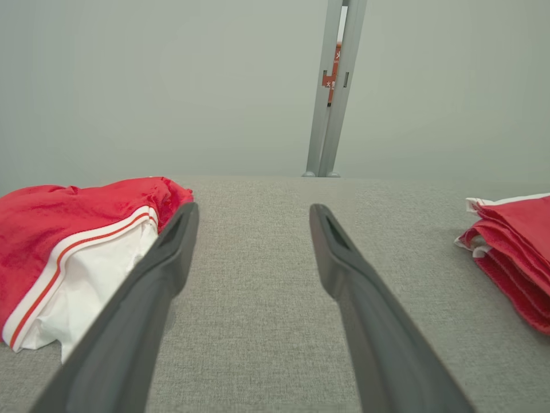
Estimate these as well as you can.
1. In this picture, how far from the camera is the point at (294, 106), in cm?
68.8 centimeters.
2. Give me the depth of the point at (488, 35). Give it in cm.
64.6 centimeters.
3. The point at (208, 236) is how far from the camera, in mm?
304 millimeters.
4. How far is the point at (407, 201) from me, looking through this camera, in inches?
16.1 inches.
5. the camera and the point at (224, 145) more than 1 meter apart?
No.
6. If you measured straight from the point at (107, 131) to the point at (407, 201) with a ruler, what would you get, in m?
0.688 meters.
